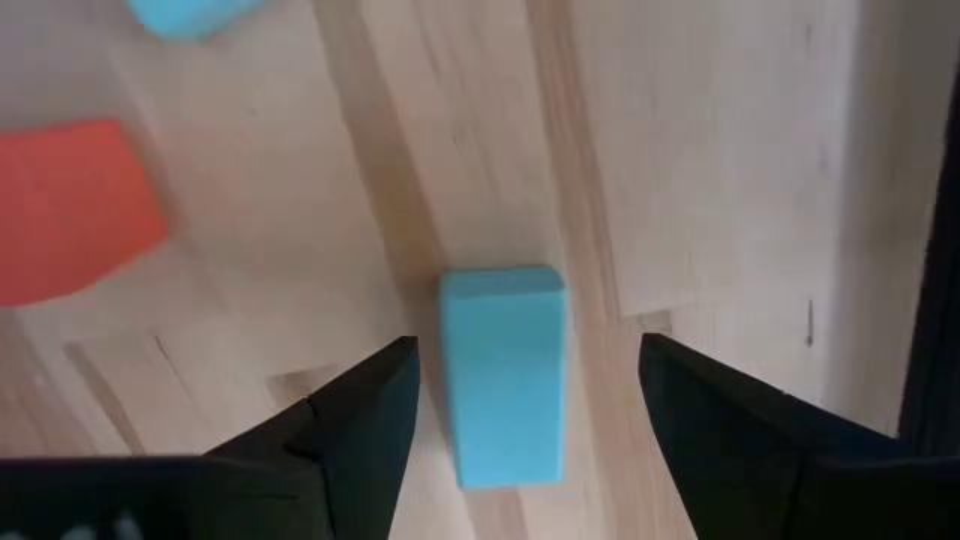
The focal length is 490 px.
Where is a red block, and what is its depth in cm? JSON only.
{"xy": [66, 210], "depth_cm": 8.8}
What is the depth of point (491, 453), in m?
0.131
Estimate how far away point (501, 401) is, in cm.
12.5
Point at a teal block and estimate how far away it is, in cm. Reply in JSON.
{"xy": [503, 374], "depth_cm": 12.1}
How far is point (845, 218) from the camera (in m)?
0.127
